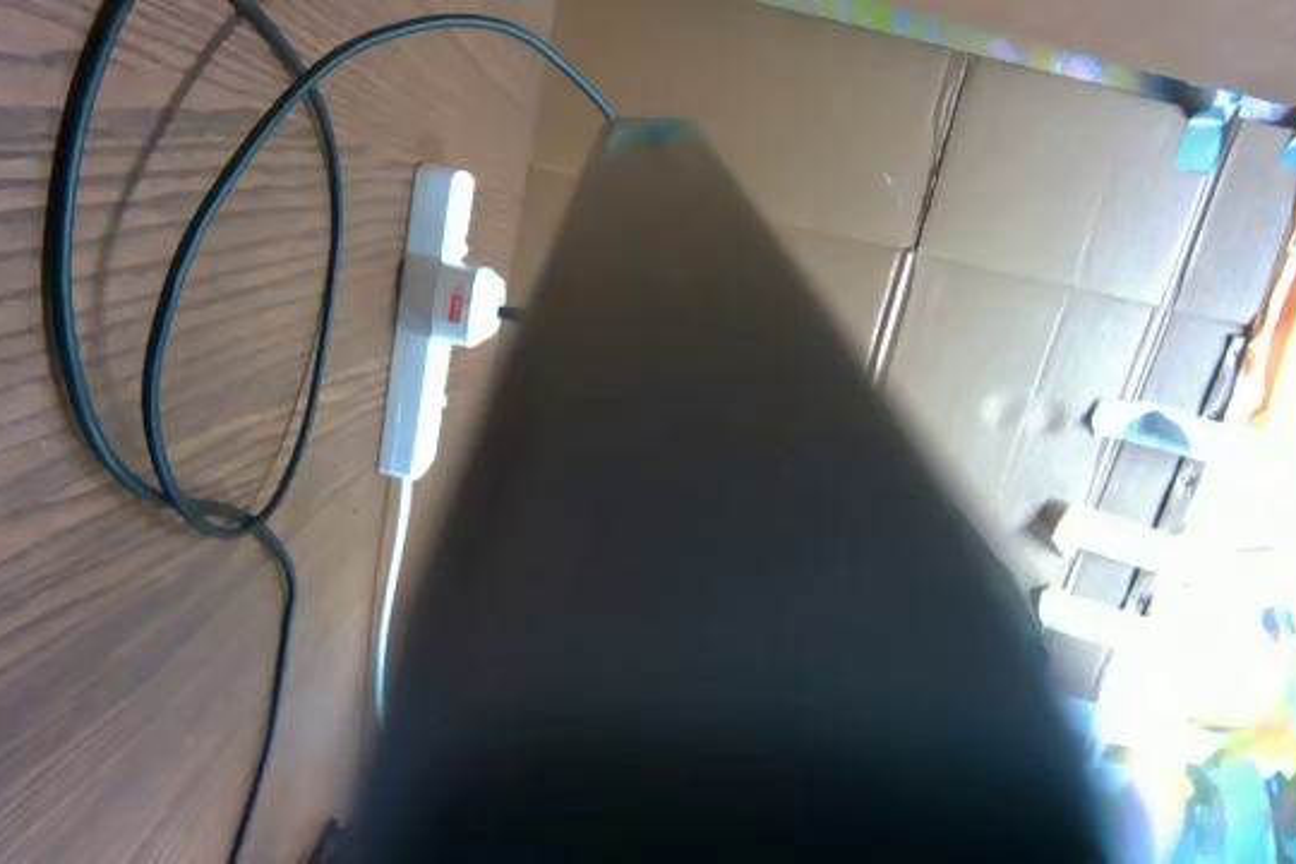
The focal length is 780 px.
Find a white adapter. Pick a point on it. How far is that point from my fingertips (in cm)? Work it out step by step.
Where the fingertips would meet: pixel (634, 709), depth ≈ 9.5 cm
White adapter: pixel (452, 301), depth ≈ 48.4 cm
Forward = object depth - fingertip depth = 48.4 - 9.5 = 38.9 cm
Right of the fingertips ≈ -11.7 cm
Down from the fingertips ≈ -11.6 cm
Straight-line distance = √(forward² + right² + down²) = √(38.9² + (-11.7)² + (-11.6)²) = 42.2 cm
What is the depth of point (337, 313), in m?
0.399
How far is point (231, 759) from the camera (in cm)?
37.9
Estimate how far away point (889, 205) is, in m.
0.884
